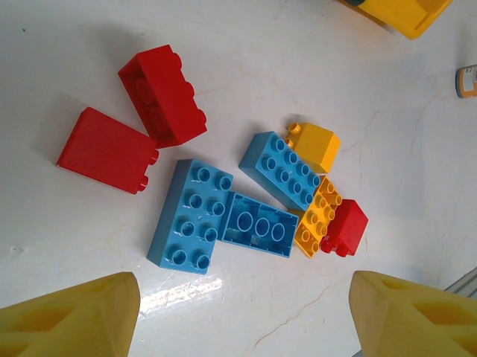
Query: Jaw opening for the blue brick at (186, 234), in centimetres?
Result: I'd estimate 3.6cm.
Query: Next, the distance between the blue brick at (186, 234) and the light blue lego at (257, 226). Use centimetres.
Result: roughly 5.7cm
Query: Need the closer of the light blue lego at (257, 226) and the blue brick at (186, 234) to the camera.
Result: The blue brick, I think.
